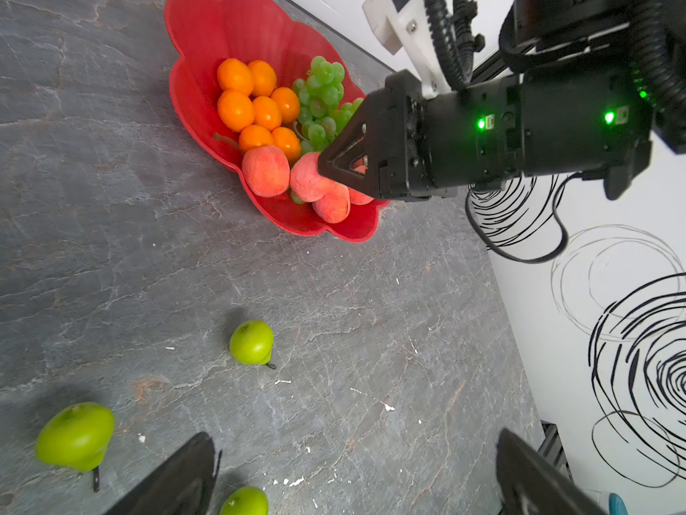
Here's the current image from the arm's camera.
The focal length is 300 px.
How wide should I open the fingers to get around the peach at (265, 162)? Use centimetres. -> Around 3.8 centimetres.
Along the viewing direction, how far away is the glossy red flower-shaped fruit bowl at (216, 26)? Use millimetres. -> Around 273 millimetres.
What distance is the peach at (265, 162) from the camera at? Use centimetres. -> Around 24.8 centimetres.
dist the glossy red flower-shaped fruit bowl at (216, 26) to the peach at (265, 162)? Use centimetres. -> Around 13.4 centimetres.
